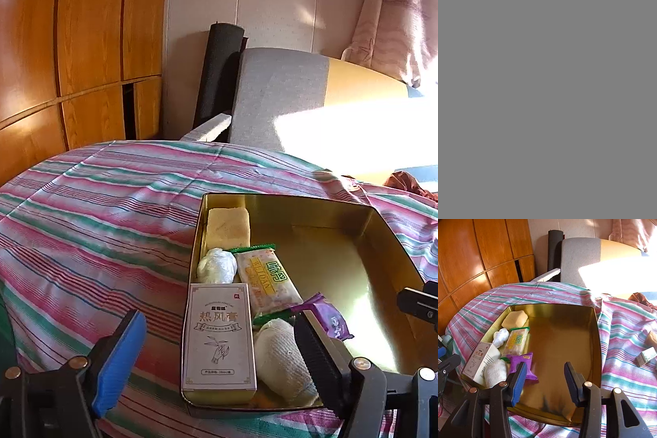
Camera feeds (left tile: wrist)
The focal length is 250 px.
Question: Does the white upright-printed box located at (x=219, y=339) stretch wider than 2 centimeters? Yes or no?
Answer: yes

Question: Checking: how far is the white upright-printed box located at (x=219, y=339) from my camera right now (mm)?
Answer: Roughly 176 millimeters from the viewpoint.

